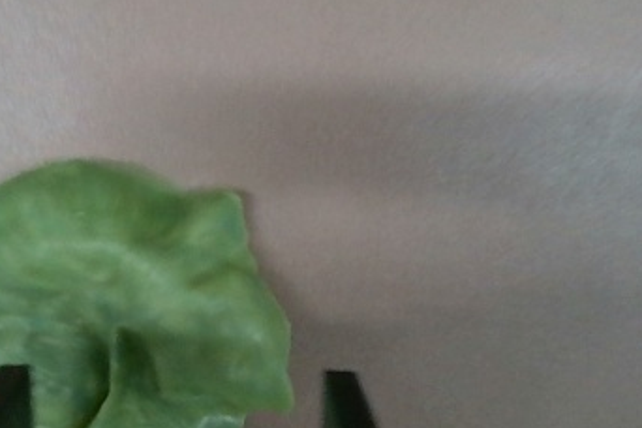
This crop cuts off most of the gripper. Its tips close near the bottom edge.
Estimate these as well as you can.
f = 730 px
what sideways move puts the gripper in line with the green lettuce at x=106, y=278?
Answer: Left 0.9 inches
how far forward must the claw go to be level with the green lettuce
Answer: 1.5 inches
